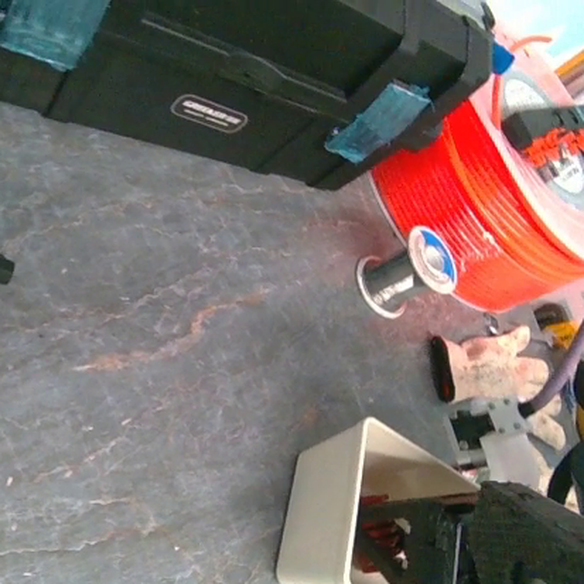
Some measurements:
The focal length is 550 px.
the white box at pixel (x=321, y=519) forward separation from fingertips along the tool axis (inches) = 7.6
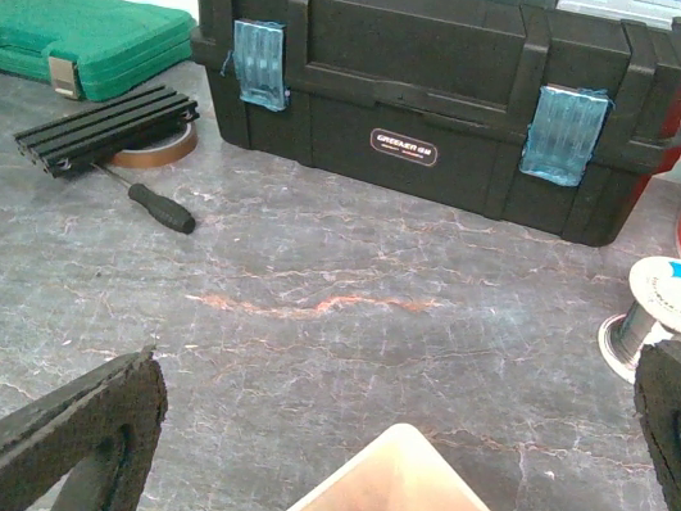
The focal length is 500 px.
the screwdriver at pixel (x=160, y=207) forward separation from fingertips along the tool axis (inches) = 11.1
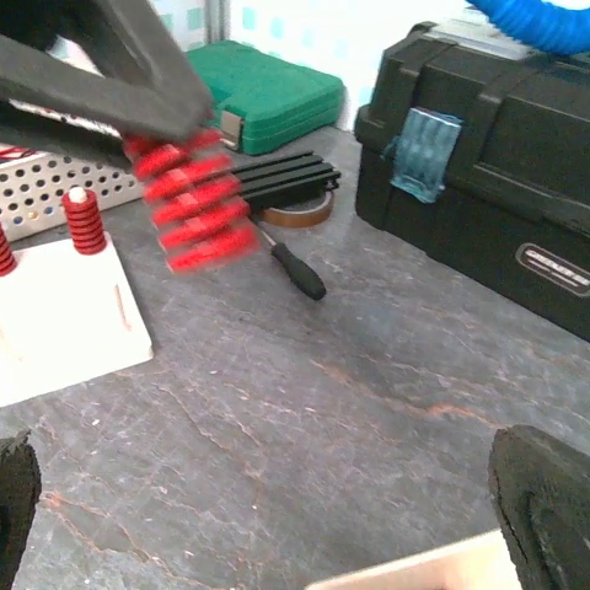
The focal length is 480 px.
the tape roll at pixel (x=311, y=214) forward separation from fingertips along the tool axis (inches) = 15.8
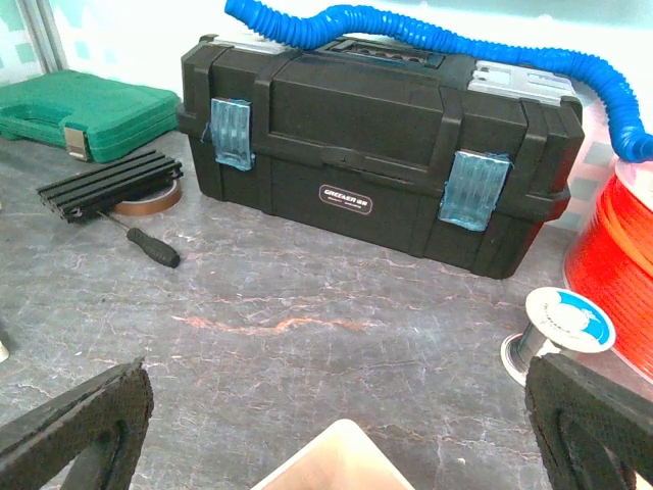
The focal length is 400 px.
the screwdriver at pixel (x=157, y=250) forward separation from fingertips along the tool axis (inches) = 11.0
